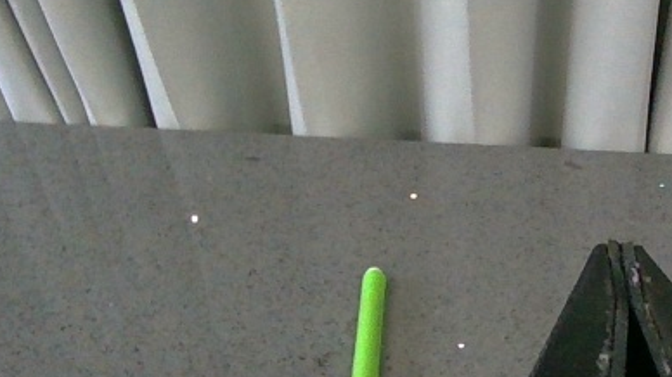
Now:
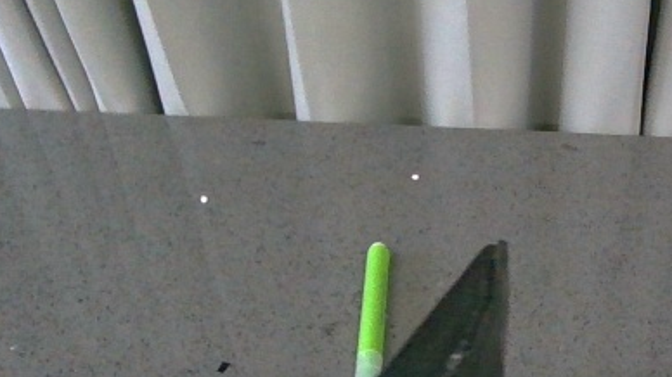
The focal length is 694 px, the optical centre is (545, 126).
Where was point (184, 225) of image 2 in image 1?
[173, 247]
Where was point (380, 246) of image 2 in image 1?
[376, 270]
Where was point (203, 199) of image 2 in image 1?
[194, 219]
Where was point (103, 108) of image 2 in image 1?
[93, 121]
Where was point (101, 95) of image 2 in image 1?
[91, 108]
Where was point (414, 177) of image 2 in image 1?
[413, 196]
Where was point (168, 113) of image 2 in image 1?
[160, 127]
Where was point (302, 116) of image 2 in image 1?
[297, 131]
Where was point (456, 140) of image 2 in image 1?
[456, 157]
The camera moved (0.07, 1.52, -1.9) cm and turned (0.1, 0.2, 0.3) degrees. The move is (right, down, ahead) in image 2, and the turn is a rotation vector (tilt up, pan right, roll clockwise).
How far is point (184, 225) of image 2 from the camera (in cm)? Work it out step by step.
In image 1: (173, 247)
Lens distortion: small
Corrected for the turn = (173, 247) rotated by (-0.1, -0.2, -0.3) degrees = (170, 250)
Disparity in y = 250 - 225 = 25 px
Pixels from centre = 250 - 126 = 124 px
Depth = (focal length * move down - pixels from centre * move ahead) / disparity = (694 * 1.52 - 124 * (-1.9)) / 25 = (1054.88 - (-235.6)) / 25 = 1290.48 / 25 = 51.6 cm
